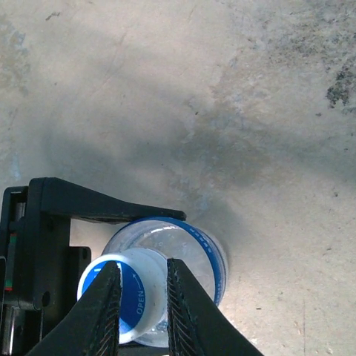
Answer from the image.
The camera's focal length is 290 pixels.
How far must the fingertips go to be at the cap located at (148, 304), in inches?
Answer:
0.4 inches
